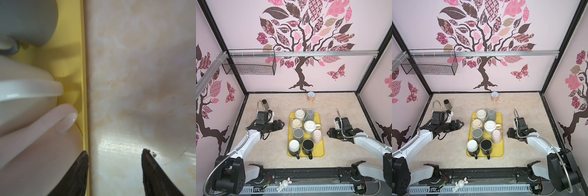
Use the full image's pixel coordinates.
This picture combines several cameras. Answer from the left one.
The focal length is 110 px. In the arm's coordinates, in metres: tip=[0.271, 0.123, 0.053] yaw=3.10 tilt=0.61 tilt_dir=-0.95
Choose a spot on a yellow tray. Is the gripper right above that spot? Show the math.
Yellow tray: at (84, 67)
Spot straight below the gripper: (126, 137)
Offset right in the image ≈ -0.056 m
Offset up in the image ≈ 0.082 m
Image right, in the arm's axes = (cos(yaw), sin(yaw)) = (cos(3.10), sin(3.10)) = (-0.999, 0.042)
Image up, in the arm's axes = (-sin(yaw), cos(yaw)) = (-0.042, -0.999)
Move = offset right × image right + offset up × image up = -0.056 × (-0.999, 0.042) + 0.082 × (-0.042, -0.999) = (0.052, -0.084) m
New position = tip + move = (0.271, 0.123) + (0.052, -0.084) = (0.323, 0.039) m
Distance to move = √(0.052² + (-0.084)²) = 0.099 m
Lined up (within 0.02 m)? 0.099 ≥ 0.02, so no
